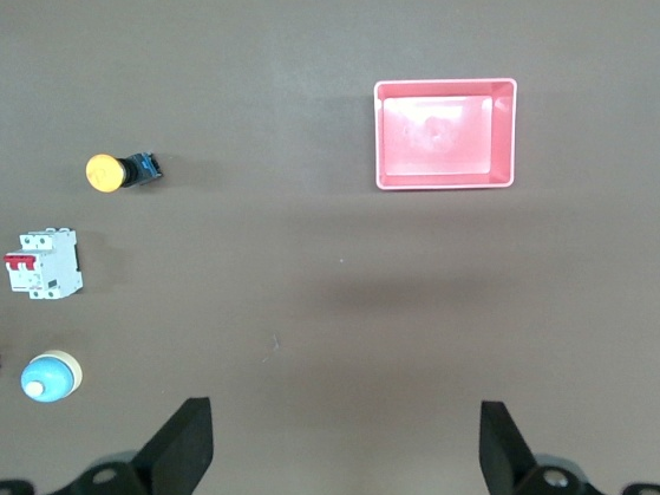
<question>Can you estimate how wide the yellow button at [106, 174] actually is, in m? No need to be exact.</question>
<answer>Maybe 0.04 m.</answer>
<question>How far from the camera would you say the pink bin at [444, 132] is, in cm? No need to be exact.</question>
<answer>That's 54 cm.</answer>
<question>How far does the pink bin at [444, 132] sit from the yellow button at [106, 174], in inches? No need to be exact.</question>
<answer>15 in</answer>
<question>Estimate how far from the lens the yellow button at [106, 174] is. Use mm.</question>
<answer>470 mm, roughly.</answer>
